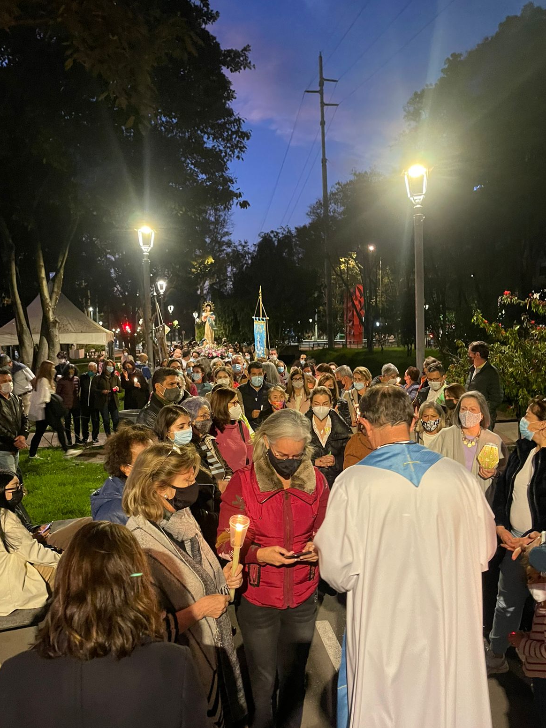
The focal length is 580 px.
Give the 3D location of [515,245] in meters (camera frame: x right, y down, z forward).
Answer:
(11.38, -5.56, 27.15)

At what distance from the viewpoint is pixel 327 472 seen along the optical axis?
6.02 meters

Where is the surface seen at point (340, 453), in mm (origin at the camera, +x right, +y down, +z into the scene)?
(725, 966, 6227)

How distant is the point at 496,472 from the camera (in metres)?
4.87

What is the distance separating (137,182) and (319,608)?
17663 millimetres

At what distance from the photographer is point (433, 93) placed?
92.9ft

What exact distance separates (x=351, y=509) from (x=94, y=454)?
1088 centimetres

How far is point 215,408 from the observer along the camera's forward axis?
613cm

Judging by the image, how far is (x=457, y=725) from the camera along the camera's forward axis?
2.36 meters

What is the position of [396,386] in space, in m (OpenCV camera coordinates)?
(0.57, 0.11, 2.70)

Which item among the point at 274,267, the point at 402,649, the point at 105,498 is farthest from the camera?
the point at 274,267

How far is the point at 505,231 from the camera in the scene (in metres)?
27.2

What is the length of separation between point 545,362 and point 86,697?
964 cm

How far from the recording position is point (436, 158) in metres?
27.2

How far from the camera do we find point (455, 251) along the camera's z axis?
98.0 ft

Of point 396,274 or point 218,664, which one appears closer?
point 218,664

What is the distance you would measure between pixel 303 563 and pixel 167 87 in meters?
18.9

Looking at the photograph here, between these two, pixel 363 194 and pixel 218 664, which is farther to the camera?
pixel 363 194

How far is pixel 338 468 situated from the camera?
6.13m

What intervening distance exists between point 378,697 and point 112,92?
6021 millimetres

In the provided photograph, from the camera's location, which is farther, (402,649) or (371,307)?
(371,307)

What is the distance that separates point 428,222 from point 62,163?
60.2ft

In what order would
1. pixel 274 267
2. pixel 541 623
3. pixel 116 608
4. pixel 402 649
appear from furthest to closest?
pixel 274 267, pixel 541 623, pixel 402 649, pixel 116 608
